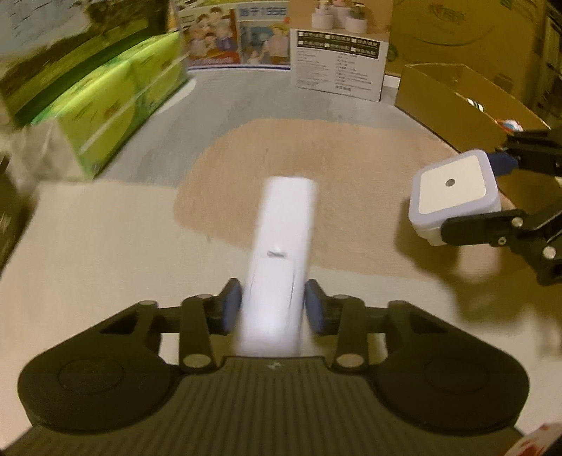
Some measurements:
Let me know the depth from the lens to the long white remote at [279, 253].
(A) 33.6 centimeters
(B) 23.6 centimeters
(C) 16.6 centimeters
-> C
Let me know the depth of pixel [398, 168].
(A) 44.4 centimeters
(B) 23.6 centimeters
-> B
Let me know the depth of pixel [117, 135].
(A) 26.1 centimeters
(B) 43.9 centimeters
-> A
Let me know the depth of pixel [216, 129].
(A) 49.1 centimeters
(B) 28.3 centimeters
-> B
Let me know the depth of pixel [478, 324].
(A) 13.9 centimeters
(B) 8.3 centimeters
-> A
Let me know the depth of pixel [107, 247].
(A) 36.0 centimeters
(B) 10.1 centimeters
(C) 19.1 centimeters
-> C
